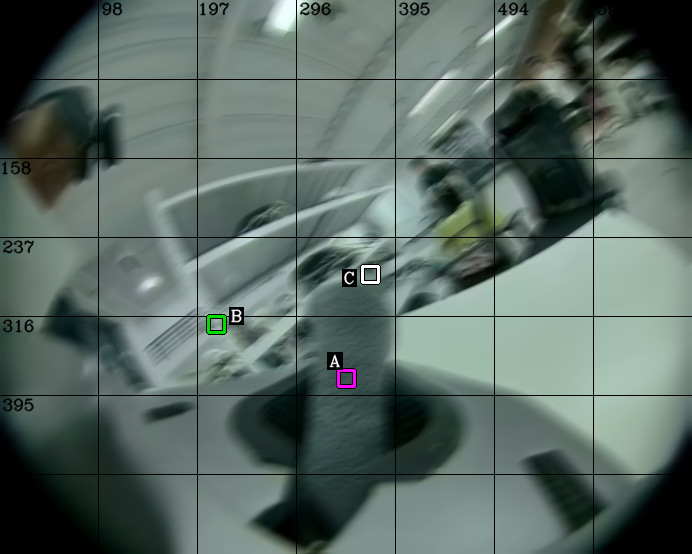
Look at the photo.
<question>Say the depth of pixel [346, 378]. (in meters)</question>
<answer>0.06 m</answer>
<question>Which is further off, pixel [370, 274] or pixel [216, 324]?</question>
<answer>pixel [370, 274]</answer>
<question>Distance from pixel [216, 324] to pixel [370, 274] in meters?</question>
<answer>1.20 m</answer>
